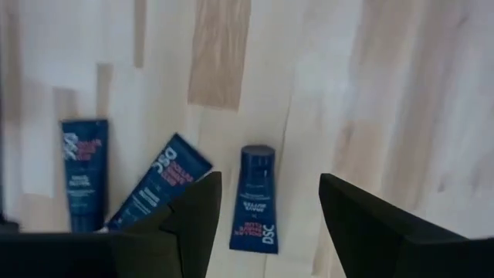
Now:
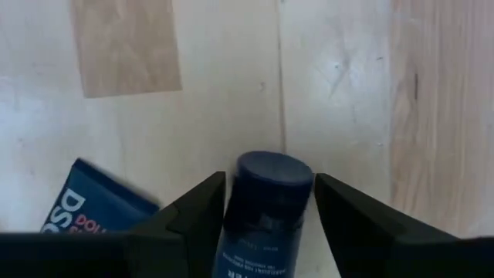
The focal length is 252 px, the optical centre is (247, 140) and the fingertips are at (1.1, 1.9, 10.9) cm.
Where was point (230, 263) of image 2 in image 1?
[243, 198]
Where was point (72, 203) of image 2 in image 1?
[170, 154]
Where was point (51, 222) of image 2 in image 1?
[158, 161]
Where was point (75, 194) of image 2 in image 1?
[172, 150]
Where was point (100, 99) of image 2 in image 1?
[195, 105]
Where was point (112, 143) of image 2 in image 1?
[195, 128]
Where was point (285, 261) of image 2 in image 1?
[268, 191]
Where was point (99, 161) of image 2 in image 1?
[187, 136]
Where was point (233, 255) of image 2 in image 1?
[245, 193]
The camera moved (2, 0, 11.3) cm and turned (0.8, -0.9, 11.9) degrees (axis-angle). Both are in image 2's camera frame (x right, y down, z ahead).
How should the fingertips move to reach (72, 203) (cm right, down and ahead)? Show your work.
Same point in image 1: (170, 154)
Lens distortion: small
Corrected for the turn = (170, 154) rotated by (-0.8, 0.9, -11.9) degrees = (179, 173)
Shift in x = 179 − 72 = 107 px
Pixels from centre = 179 − 247 = -68 px
Depth = (focal length × move right − pixels from centre × move ahead) / shift = (252 × 2 − (-68) × 11.3) / 107 = (504 − (-768.4)) / 107 = 1272.4 / 107 = 11.9 cm
Right of the camera = (x − centre x) × depth / focal length = (72 − 247) × 11.9 / 252 = -8.3 cm
Down from the camera = (y − centre y) × depth / focal length = (203 − 140) × 11.9 / 252 = 3.0 cm
Offset = (right, down, depth) − fingertips = (-8.3, 3.0, 11.9) − (1.1, 1.9, 10.9) = (-9.4, 1.1, 1.0) cm
Would the fingertips close on that exact spot? no
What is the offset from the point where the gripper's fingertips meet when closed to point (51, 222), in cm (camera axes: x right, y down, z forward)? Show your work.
Same point in image 1: (158, 161)
Lens distortion: small
Corrected for the turn = (158, 161) rotated by (-0.8, 0.9, -11.9) degrees = (169, 182)
Shift in x = 169 − 51 = 118 px
Pixels from centre = 169 − 247 = -78 px
Depth = (focal length × move right − pixels from centre × move ahead) / shift = (252 × 2 − (-78) × 11.3) / 118 = (504 − (-881.4)) / 118 = 1385.4 / 118 = 11.7 cm
Right of the camera = (x − centre x) × depth / focal length = (51 − 247) × 11.7 / 252 = -9.1 cm
Down from the camera = (y − centre y) × depth / focal length = (222 − 140) × 11.7 / 252 = 3.8 cm
Offset = (right, down, depth) − fingertips = (-9.1, 3.8, 11.7) − (1.1, 1.9, 10.9) = (-10.2, 1.9, 0.8) cm
Would the fingertips close on that exact spot? no
